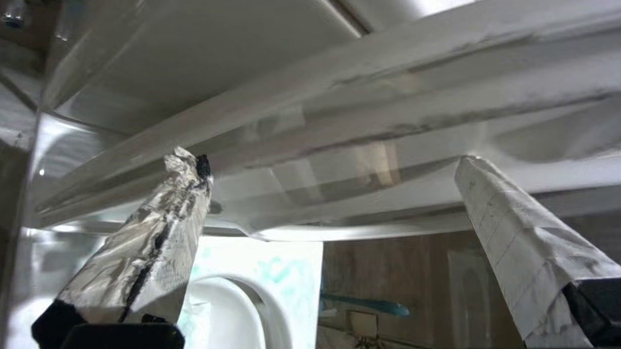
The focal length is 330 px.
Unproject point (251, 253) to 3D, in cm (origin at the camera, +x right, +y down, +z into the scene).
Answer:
(-8.4, 11.4, 46.6)

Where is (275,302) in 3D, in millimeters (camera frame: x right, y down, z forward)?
(-53, 195, 490)

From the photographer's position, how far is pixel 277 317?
496 millimetres

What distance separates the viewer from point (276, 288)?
492 mm

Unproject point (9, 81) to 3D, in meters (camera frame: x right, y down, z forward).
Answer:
(-0.585, -0.181, 0.627)

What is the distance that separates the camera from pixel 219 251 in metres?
0.425

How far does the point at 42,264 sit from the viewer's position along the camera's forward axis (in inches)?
11.58

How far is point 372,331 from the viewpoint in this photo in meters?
0.779

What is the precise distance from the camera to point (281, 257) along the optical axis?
1.665ft

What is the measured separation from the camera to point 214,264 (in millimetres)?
419

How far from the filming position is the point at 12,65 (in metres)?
0.634

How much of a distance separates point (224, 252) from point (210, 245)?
2.5cm

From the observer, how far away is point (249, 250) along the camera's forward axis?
0.463m
